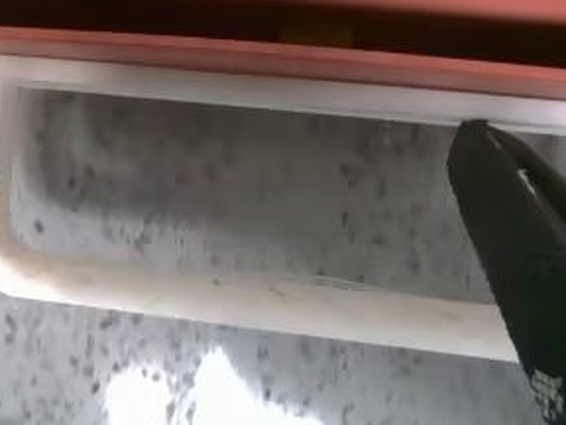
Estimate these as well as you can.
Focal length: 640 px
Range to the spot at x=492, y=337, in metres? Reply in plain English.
The camera sees the spot at x=492, y=337 at a depth of 0.153 metres.
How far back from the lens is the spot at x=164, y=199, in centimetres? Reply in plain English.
The spot at x=164, y=199 is at a depth of 18.0 centimetres.
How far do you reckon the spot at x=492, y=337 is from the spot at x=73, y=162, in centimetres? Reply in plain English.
The estimated distance from the spot at x=73, y=162 to the spot at x=492, y=337 is 11.6 centimetres.
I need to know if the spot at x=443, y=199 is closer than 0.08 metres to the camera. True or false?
false
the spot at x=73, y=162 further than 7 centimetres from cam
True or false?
true
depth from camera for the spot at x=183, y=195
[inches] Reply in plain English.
Looking through the camera, the spot at x=183, y=195 is about 7.1 inches away.
